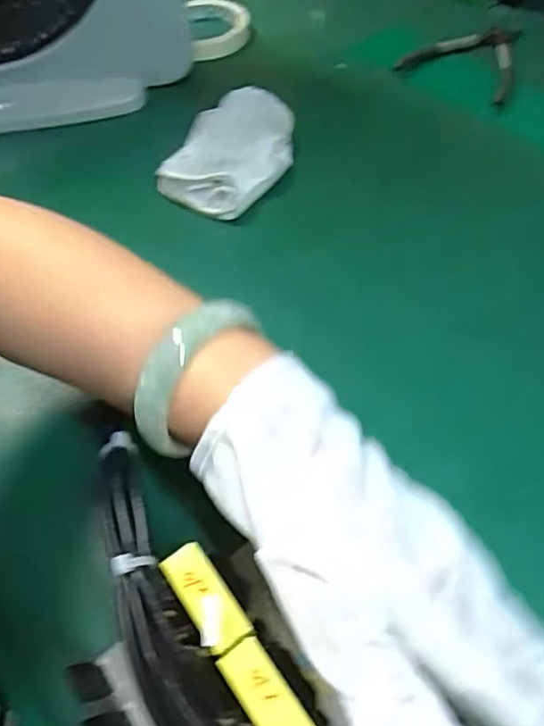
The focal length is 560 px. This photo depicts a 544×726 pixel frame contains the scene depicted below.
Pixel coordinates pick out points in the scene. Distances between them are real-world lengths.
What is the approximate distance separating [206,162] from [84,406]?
0.736ft

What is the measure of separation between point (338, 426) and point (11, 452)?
0.771 feet

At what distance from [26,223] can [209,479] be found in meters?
0.142

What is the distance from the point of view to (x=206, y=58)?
1.884 ft

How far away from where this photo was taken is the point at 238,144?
454 mm

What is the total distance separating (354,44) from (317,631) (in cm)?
56.9

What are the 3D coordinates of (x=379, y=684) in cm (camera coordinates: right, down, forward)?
(3.1, 9.2, 16.3)

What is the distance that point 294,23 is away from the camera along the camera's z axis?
1.996ft

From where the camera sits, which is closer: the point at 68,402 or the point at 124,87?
the point at 68,402

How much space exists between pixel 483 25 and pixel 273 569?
610 millimetres

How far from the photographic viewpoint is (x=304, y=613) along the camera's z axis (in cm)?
17.6

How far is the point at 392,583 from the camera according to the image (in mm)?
174

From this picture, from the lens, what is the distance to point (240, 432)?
7.86 inches

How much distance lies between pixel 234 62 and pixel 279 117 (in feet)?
0.474

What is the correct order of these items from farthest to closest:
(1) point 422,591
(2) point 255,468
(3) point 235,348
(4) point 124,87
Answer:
(4) point 124,87 → (3) point 235,348 → (2) point 255,468 → (1) point 422,591

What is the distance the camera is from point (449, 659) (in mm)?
173

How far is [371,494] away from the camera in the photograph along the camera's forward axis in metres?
0.196

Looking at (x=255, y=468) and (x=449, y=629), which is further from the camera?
(x=255, y=468)

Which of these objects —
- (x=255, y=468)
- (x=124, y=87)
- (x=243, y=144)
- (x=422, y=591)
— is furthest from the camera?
(x=124, y=87)

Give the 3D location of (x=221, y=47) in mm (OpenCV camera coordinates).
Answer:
(-51, -318, 562)

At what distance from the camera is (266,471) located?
7.75 inches

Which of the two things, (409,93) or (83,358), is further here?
(409,93)

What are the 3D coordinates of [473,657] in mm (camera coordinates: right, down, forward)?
(62, 90, 174)
